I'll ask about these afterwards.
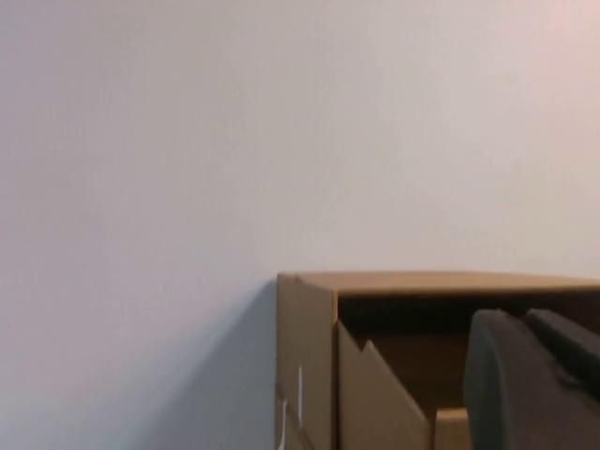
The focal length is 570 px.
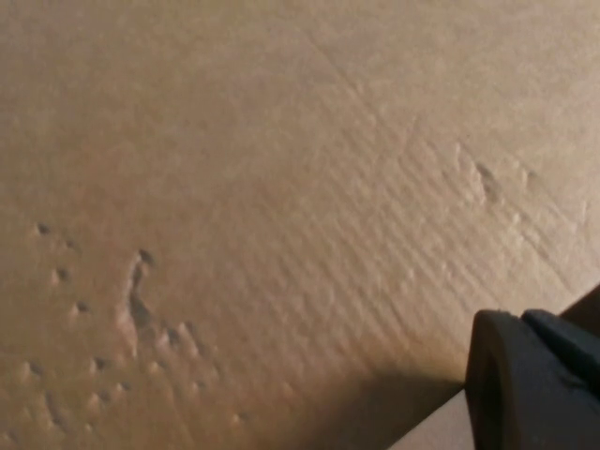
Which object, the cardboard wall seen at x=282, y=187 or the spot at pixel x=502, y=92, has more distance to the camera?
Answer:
The spot at pixel x=502, y=92.
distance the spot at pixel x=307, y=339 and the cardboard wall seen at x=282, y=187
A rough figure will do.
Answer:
38 mm.
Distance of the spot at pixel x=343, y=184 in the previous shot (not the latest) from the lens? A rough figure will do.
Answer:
789 mm.
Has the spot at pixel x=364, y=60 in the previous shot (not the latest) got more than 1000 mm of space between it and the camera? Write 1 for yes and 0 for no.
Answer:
0
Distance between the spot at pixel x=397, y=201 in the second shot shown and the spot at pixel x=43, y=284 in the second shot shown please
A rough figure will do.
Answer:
83 mm.
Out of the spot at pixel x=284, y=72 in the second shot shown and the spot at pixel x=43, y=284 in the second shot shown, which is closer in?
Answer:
The spot at pixel x=43, y=284 in the second shot shown.
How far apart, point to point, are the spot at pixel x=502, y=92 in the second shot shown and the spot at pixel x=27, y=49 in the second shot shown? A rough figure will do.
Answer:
130 mm.
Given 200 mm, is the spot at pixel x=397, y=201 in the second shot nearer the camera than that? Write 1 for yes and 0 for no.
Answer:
1
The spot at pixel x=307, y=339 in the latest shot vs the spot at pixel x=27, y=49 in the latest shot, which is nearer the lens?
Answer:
The spot at pixel x=307, y=339 in the latest shot.
